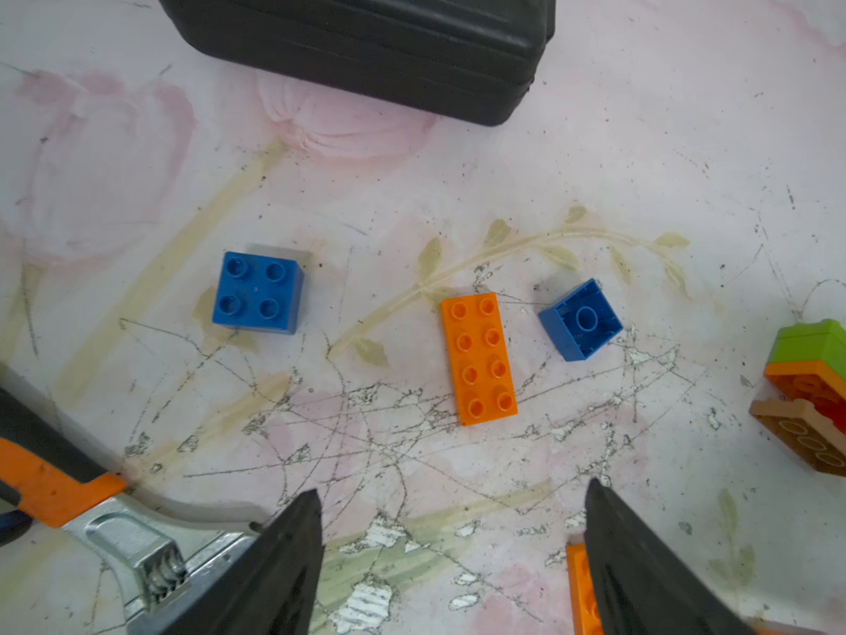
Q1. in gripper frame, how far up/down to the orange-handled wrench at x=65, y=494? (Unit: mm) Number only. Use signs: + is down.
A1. 36

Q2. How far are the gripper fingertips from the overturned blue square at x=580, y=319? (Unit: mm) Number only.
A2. 139

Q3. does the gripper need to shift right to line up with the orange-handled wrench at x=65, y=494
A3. no

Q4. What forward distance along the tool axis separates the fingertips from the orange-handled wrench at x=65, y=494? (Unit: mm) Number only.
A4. 32

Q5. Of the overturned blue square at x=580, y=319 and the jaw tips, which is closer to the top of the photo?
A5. the overturned blue square at x=580, y=319

